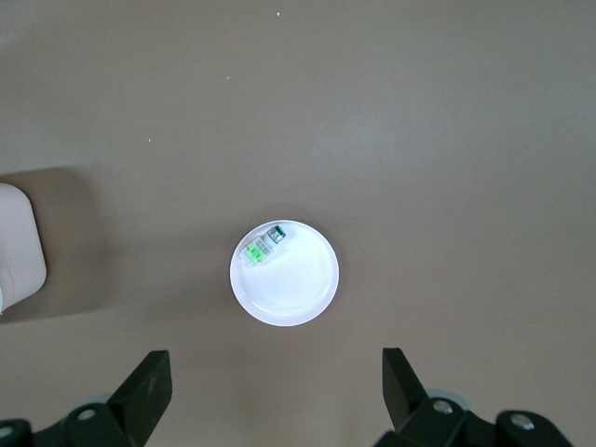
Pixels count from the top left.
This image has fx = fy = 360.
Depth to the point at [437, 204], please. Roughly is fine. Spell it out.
six hundred ten millimetres
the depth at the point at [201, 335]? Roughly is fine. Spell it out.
six hundred forty-five millimetres
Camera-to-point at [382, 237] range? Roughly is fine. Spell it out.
six hundred nineteen millimetres
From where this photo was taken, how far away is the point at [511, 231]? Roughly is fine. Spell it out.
six hundred fifteen millimetres
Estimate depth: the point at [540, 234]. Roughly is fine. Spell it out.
six hundred fifteen millimetres
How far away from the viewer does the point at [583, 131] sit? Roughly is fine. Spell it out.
five hundred ninety-two millimetres
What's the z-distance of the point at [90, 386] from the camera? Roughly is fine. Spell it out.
six hundred sixty millimetres
